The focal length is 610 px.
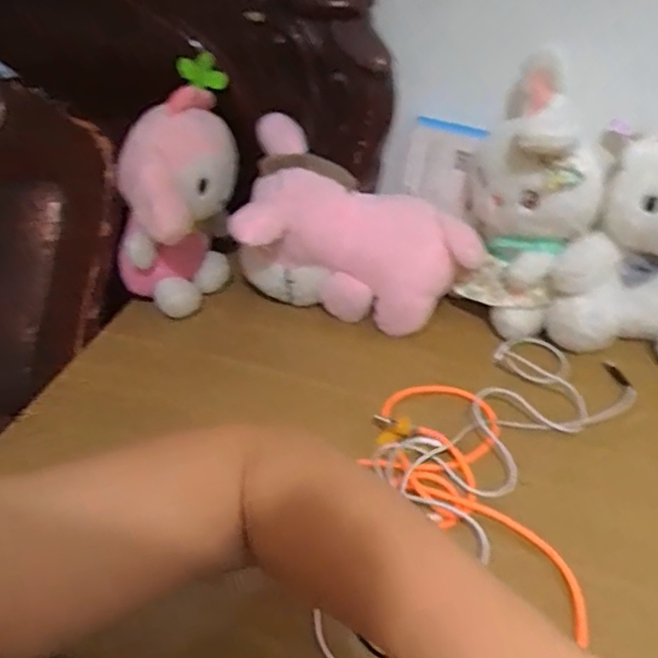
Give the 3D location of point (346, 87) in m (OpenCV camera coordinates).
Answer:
(0.016, -0.227, 0.575)

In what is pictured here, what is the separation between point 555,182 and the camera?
0.52m

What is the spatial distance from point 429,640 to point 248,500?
11.0cm

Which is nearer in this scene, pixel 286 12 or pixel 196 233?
pixel 286 12

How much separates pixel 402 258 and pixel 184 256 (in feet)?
0.74

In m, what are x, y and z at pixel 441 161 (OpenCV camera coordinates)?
(0.119, -0.178, 0.650)

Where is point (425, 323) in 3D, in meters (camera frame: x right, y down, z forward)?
(0.100, -0.006, 0.631)

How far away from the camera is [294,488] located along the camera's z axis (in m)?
0.31

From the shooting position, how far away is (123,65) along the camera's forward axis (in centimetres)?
67.7

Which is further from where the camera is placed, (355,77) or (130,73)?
(130,73)

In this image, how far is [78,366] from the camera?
593mm

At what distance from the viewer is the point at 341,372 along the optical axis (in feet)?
1.96

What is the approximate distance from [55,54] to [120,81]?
0.12m

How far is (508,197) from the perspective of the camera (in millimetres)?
556

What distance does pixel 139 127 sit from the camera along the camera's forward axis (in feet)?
1.94

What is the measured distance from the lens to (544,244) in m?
0.58

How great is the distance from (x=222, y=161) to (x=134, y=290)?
0.17m

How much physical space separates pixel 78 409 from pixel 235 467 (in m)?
0.31

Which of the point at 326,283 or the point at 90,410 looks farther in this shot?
the point at 326,283

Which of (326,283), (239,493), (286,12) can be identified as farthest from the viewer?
(326,283)

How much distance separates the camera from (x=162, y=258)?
0.62m

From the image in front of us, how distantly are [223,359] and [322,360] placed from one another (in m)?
0.10

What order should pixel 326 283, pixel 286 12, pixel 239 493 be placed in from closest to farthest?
pixel 239 493, pixel 286 12, pixel 326 283
